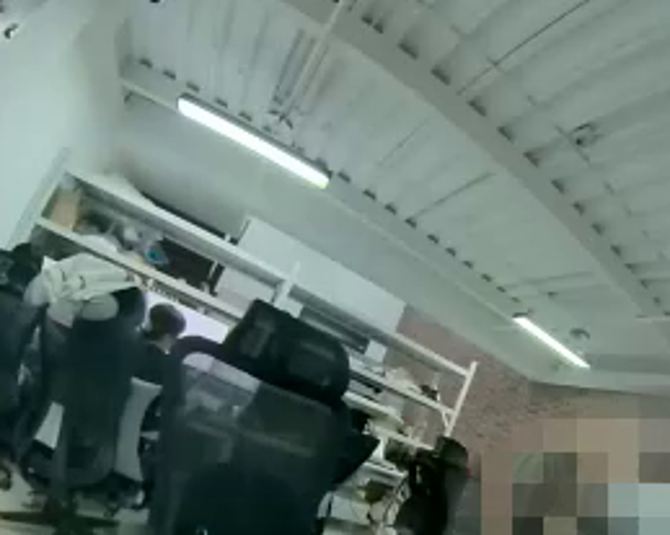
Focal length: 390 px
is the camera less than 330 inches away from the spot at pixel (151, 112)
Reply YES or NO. YES.
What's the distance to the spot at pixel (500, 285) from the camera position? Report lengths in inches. 148.0 inches.
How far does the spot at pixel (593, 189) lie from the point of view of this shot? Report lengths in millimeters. Its depth is about 2134 millimeters.
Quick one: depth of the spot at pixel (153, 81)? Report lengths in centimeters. 320.0 centimeters from the camera.
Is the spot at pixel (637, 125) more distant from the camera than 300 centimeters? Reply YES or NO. NO.
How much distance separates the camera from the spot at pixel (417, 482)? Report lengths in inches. Its depth is about 84.4 inches.
